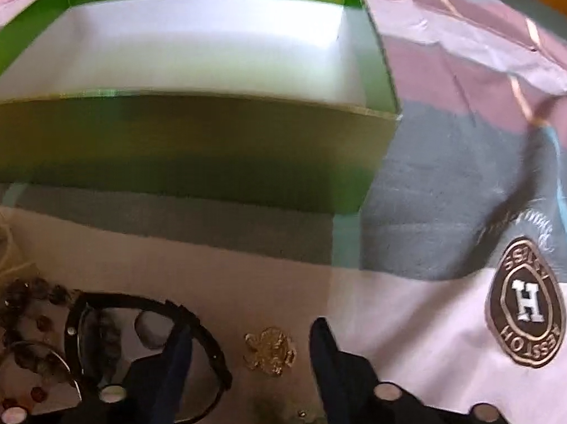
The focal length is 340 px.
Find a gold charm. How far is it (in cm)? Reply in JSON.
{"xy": [272, 352], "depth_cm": 13.7}
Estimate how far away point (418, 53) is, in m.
0.277
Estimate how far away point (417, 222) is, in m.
0.181
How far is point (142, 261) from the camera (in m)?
0.168
